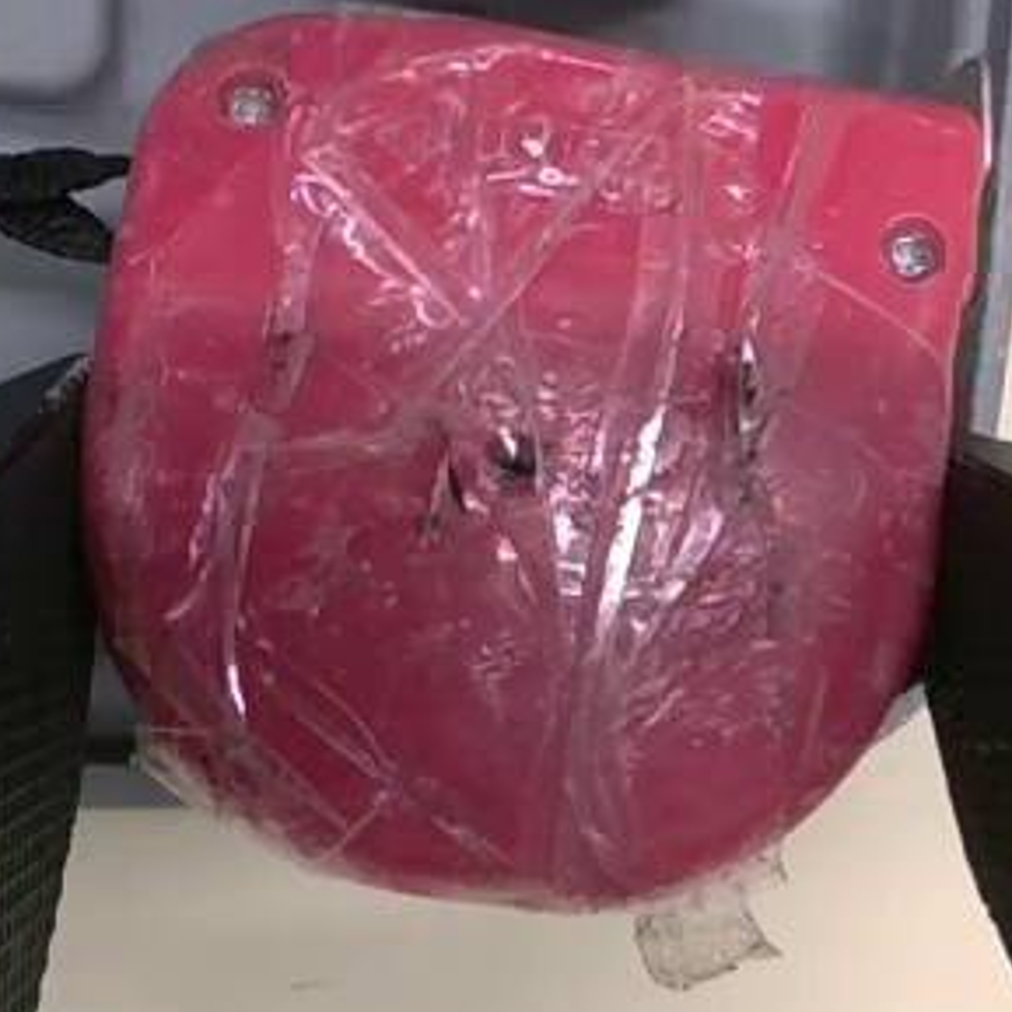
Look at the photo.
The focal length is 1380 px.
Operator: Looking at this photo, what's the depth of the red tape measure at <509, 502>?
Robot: Depth: 3.3 in.
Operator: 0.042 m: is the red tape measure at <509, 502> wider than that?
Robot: yes
